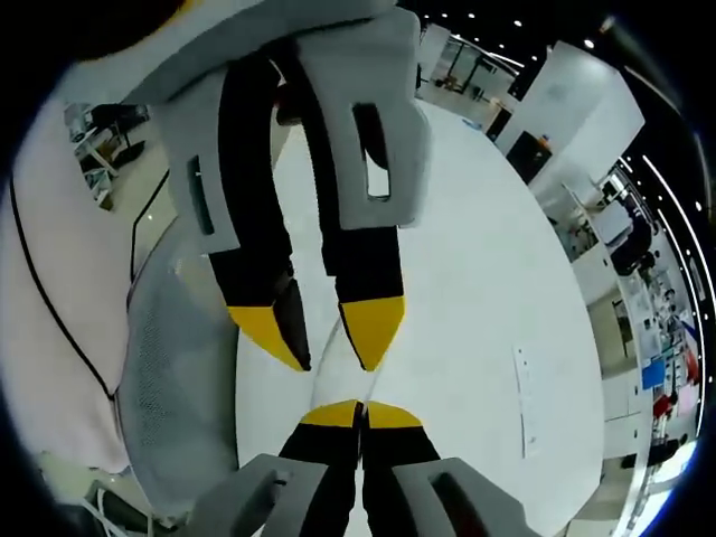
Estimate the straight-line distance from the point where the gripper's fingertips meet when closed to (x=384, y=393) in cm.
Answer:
26.2

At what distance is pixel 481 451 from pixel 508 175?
1.221m

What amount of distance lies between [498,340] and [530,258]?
389mm

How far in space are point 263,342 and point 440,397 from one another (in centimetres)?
38.3

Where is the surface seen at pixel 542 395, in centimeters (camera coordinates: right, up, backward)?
(46.8, -27.9, -42.3)

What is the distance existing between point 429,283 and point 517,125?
3.047 meters

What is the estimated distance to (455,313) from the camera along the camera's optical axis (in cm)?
46.5

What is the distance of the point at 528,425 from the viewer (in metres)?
0.378

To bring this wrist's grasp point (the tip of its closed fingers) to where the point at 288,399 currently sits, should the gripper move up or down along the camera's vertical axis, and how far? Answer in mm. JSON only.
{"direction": "down", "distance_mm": 117}

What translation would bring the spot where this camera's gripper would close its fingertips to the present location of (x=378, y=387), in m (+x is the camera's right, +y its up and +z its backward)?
(0.020, -0.109, -0.233)

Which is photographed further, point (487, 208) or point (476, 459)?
point (487, 208)

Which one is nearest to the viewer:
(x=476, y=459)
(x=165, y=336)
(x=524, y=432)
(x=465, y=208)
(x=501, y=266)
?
(x=165, y=336)

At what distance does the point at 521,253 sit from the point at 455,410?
56.2 cm

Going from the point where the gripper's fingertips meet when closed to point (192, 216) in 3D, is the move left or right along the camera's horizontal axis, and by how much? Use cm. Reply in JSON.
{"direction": "left", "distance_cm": 6.4}

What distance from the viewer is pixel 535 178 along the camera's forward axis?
1796 mm

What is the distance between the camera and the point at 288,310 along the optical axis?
0.281ft

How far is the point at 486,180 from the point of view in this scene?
810 mm

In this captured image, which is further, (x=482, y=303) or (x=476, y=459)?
(x=482, y=303)

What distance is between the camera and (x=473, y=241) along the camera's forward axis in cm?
59.0

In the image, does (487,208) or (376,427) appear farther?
(487,208)

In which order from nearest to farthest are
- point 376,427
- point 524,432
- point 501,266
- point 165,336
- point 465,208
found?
1. point 376,427
2. point 165,336
3. point 524,432
4. point 501,266
5. point 465,208

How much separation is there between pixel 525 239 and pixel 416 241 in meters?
0.495

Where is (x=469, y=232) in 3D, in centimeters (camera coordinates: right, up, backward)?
(31.0, 15.4, -60.3)

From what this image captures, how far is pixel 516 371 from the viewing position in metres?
0.436

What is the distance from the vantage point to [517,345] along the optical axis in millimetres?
471

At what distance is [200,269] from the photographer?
0.317m

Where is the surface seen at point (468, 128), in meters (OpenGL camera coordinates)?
(0.716, 1.046, -1.175)
